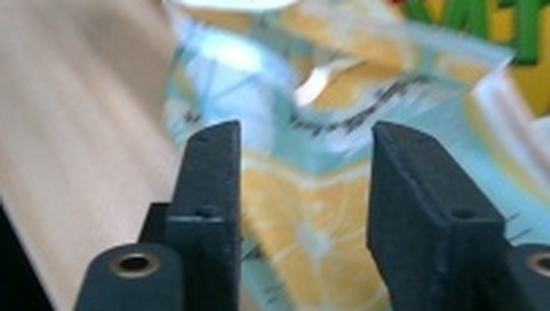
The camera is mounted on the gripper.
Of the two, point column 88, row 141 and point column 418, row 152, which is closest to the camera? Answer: point column 418, row 152
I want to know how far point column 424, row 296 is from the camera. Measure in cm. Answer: 8.0
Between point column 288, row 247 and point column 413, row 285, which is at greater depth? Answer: point column 288, row 247
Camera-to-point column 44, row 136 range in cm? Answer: 25.2
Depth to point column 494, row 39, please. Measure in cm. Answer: 18.6
